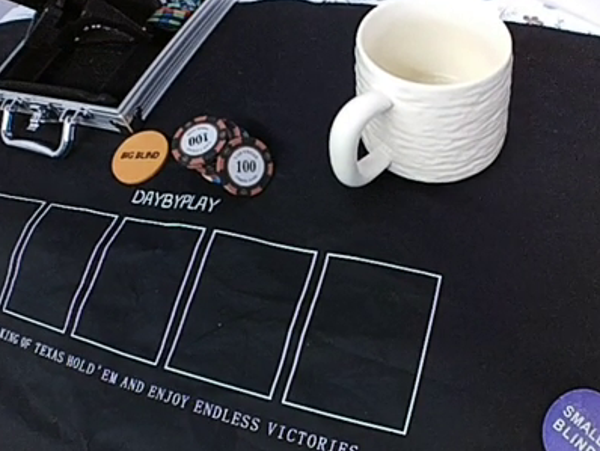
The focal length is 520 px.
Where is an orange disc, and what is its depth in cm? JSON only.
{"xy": [142, 156], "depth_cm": 37.2}
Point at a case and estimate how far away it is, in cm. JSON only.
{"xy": [48, 89], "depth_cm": 38.8}
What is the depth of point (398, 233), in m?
0.31
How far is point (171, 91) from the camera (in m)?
0.40
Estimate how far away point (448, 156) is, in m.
0.29
